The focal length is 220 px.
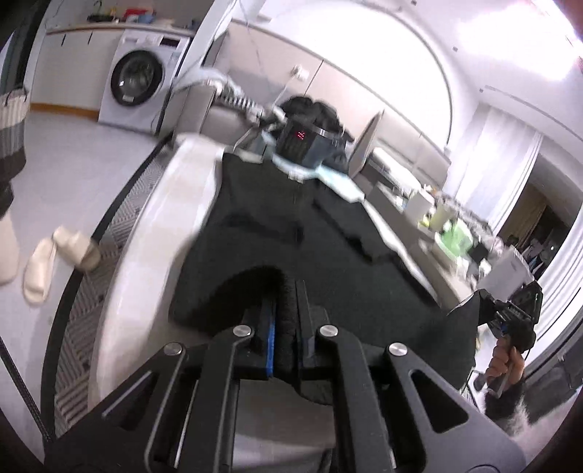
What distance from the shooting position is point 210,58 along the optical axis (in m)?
1.562

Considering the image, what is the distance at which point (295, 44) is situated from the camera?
200.8 cm

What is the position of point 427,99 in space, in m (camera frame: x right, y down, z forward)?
(2.336, -2.161, 2.719)

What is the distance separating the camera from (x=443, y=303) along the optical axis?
51.6 centimetres

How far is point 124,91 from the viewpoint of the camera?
1373 millimetres

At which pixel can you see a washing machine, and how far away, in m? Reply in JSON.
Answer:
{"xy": [139, 80], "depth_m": 1.364}

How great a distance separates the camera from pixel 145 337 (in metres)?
0.183

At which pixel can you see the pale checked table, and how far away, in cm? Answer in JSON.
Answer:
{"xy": [160, 233], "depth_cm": 30.4}

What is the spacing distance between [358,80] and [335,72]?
1.206ft

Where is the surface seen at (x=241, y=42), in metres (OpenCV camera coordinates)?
(-0.508, -2.149, 1.874)

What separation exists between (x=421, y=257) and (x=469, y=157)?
4.322 meters

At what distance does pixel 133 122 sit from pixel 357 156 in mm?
2931

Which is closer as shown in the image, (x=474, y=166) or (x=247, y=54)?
(x=247, y=54)

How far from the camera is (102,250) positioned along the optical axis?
2.464ft

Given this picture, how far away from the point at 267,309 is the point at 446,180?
495.9cm

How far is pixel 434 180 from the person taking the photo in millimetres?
3598

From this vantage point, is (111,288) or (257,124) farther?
(257,124)

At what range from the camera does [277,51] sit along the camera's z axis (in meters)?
2.033

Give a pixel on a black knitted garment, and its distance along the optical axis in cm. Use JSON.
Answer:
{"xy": [313, 251], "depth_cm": 42.5}

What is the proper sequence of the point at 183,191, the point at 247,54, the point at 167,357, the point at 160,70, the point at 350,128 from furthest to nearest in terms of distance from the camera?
the point at 350,128, the point at 247,54, the point at 160,70, the point at 183,191, the point at 167,357
